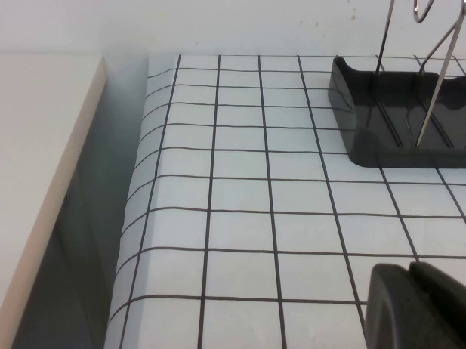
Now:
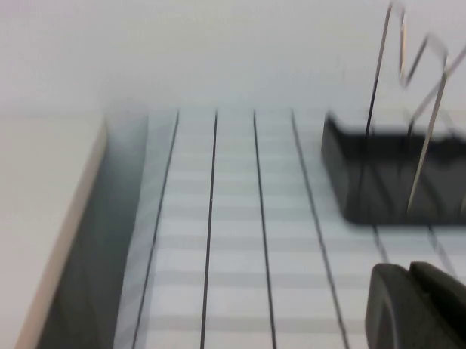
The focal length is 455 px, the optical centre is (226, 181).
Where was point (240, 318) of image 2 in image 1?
[243, 253]
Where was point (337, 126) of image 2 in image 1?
[346, 64]
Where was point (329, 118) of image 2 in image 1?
[338, 59]
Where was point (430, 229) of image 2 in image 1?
[438, 171]
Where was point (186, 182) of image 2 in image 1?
[188, 123]
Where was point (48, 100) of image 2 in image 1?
[44, 40]
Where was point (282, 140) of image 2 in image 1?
[288, 82]
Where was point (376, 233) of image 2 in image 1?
[382, 174]
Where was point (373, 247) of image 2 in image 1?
[379, 186]
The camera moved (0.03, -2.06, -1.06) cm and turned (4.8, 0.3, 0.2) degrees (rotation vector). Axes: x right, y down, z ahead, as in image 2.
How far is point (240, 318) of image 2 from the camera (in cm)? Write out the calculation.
In image 1: (243, 253)
Lens distortion: small
Corrected for the turn = (243, 253) rotated by (-4.8, -0.3, -0.2) degrees = (241, 293)
Shift in y = 293 − 318 = -25 px
Pixels from centre = 293 − 181 = 112 px
Depth = (focal length × move down − pixels from centre × move ahead) ÷ shift = (455 × (-2.06) − 112 × (-1.06)) ÷ (-25) = (-937.3 − (-118.72)) ÷ (-25) = -818.58 ÷ (-25) = 32.7 cm
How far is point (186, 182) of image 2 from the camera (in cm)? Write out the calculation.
In image 1: (188, 123)
Lens distortion: small
Corrected for the turn = (188, 123) rotated by (-4.8, -0.3, -0.2) degrees = (186, 162)
Shift in y = 162 − 182 = -20 px
Pixels from centre = 162 − 181 = -19 px
Depth = (focal length × move down − pixels from centre × move ahead) ÷ shift = (455 × (-2.06) − (-19) × (-1.06)) ÷ (-20) = (-937.3 − 20.14) ÷ (-20) = -957.44 ÷ (-20) = 47.9 cm
